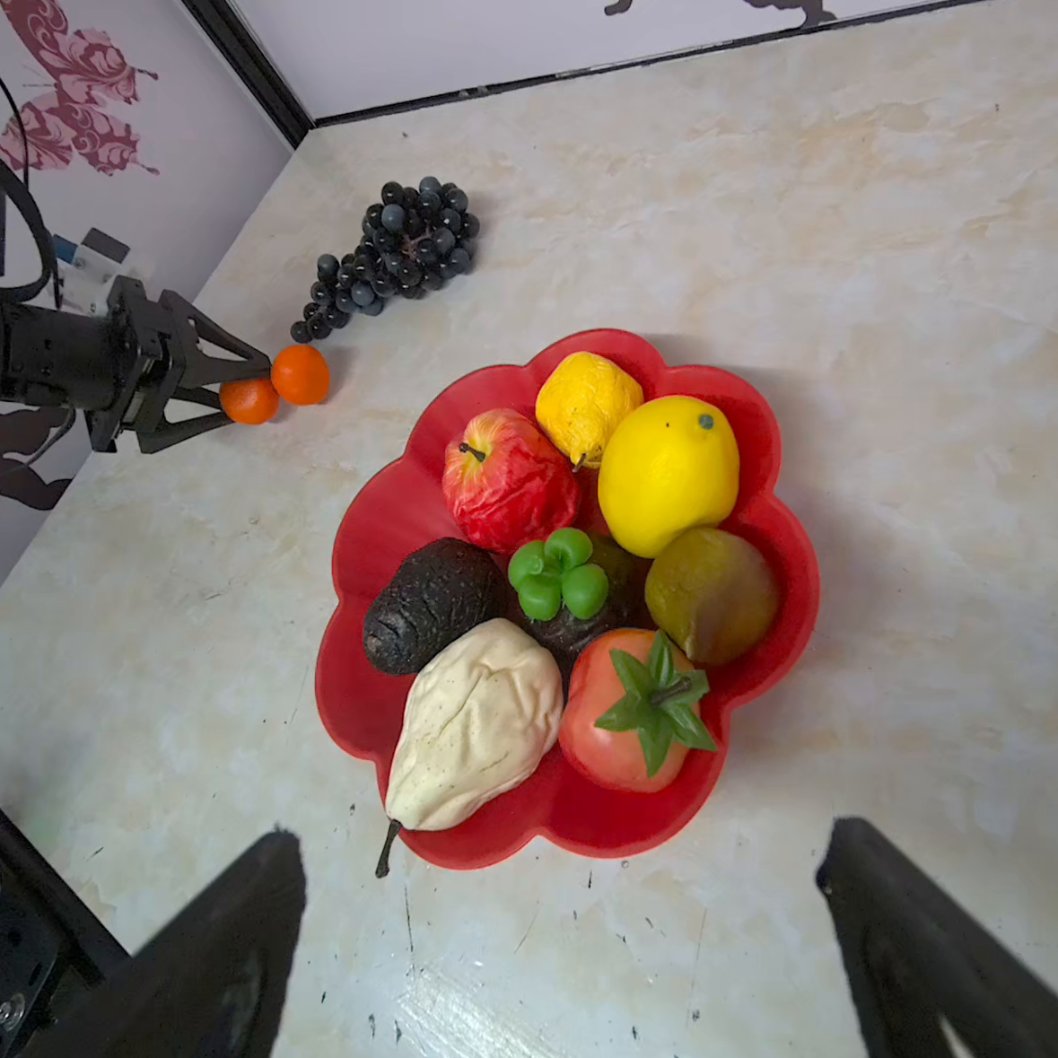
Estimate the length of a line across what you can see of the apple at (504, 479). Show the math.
True size ≈ 6.3 cm
Endpoints: (449, 507), (559, 452)
Apparent size = √((559 - 449)² + (507 - 452)²) = 123 px
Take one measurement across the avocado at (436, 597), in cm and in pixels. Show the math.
True size ≈ 7.3 cm
Endpoints: (364, 647), (493, 559)
Apparent size = √((493 - 364)² + (647 - 559)²) = 156 px
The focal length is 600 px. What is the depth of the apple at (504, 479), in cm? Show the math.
Depth = focal length × true size / apparent size = 600 × 6.3 / 123 = 30.7 cm
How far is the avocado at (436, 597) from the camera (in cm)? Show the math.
Depth = focal length × true size / apparent size = 600 × 7.3 / 156 = 28.1 cm
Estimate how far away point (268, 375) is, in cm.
47.5
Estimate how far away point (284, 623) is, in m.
0.408
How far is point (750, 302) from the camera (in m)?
0.373
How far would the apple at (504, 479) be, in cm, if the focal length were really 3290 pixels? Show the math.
Depth = focal length × true size / apparent size = 3290 × 6.3 / 123 = 168.5 cm
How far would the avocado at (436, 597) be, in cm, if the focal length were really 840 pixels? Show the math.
Depth = focal length × true size / apparent size = 840 × 7.3 / 156 = 39.3 cm
